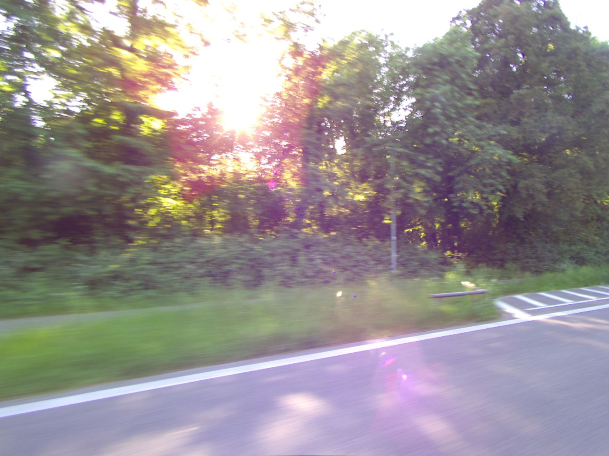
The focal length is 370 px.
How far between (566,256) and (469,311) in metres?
19.4

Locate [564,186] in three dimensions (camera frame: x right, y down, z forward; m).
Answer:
(11.70, -1.82, 16.65)

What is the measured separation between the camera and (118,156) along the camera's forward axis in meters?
14.6

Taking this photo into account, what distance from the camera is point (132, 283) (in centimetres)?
1072

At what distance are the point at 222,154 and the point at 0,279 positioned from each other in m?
11.1

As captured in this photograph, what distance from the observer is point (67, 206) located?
10.9 meters

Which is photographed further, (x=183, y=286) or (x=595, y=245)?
(x=595, y=245)

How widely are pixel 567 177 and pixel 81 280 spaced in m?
19.6

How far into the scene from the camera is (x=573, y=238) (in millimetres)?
24332

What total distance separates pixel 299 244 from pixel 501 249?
1244cm

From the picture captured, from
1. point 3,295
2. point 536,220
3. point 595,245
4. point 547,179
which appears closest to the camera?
point 3,295

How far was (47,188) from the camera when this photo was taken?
10.6 meters

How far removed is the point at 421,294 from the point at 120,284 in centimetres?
806

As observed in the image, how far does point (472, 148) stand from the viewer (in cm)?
1861

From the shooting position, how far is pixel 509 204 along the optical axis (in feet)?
60.4

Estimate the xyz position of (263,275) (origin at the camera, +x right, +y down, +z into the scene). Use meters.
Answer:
(-1.47, 1.63, 13.32)

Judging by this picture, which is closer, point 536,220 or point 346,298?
point 346,298

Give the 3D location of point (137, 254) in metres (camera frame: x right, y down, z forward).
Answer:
(-5.08, 0.77, 11.50)

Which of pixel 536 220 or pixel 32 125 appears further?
pixel 536 220

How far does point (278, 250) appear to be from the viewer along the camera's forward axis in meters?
13.9

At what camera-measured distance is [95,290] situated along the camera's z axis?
33.7ft

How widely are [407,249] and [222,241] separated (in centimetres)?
940

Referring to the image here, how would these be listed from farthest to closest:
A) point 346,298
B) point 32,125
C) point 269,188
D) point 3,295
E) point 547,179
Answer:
point 547,179 → point 269,188 → point 32,125 → point 3,295 → point 346,298
